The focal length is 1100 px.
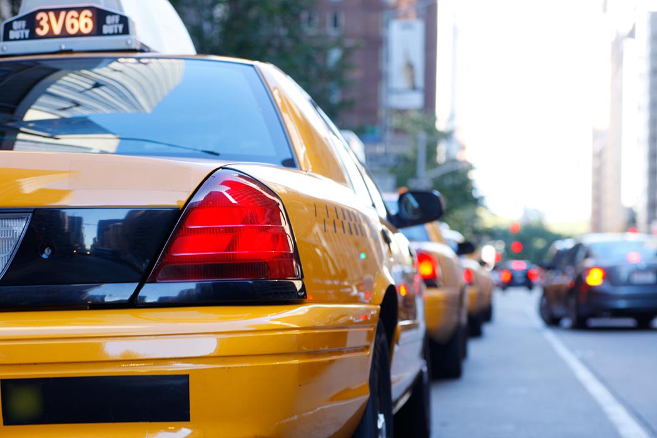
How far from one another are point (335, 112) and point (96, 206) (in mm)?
22639

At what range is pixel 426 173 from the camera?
5897 cm

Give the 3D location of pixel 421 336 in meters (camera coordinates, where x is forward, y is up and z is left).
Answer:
(5.27, -0.56, -0.44)

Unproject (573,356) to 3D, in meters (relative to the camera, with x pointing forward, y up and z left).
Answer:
(11.41, -1.42, -2.54)

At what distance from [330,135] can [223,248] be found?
133 centimetres

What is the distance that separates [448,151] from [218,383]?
7661cm

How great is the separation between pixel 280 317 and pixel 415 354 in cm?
233

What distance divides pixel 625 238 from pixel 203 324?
14542 millimetres

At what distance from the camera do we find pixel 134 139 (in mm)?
3385

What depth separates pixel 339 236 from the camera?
320 cm

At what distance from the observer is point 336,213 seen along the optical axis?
3.26 metres

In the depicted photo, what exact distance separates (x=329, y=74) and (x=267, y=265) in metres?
21.8

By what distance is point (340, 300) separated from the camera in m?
3.05

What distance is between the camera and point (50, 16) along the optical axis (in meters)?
4.53

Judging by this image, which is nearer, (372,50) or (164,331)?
(164,331)

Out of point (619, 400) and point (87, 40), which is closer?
point (87, 40)

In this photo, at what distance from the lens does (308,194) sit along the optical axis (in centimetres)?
306

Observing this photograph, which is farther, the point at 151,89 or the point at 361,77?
the point at 361,77

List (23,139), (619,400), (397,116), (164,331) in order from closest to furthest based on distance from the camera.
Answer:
1. (164,331)
2. (23,139)
3. (619,400)
4. (397,116)

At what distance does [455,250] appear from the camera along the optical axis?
38.7ft

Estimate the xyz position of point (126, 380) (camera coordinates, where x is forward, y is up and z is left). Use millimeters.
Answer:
(2545, -373, 467)

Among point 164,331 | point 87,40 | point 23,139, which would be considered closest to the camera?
point 164,331

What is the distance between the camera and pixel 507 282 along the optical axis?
69.9m
